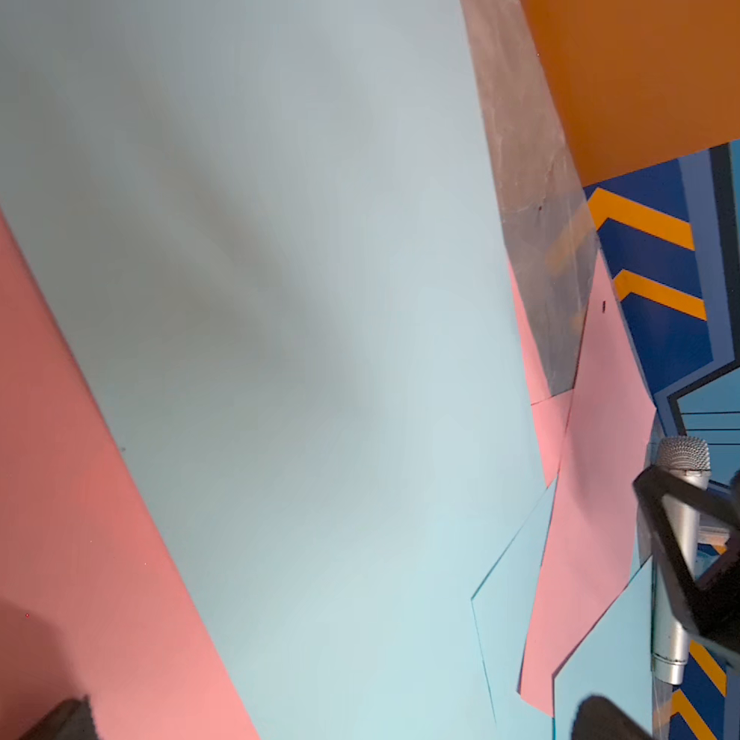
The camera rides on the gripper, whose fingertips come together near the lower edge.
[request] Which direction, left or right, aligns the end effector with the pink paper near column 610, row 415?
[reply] right
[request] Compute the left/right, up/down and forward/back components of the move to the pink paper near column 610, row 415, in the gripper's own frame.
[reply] right 8.4 inches, then down 2.9 inches, then forward 11.7 inches
